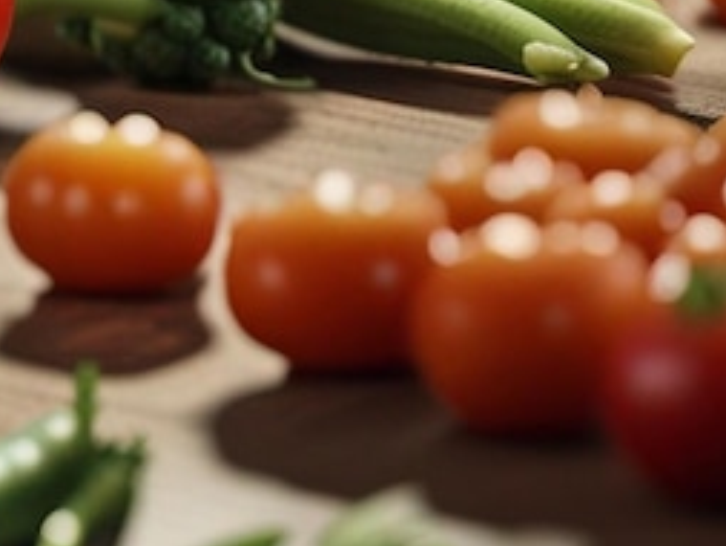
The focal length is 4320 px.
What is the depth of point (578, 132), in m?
0.80
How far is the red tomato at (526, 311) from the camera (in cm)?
71.5
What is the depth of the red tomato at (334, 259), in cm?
75.3
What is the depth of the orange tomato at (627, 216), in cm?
74.5
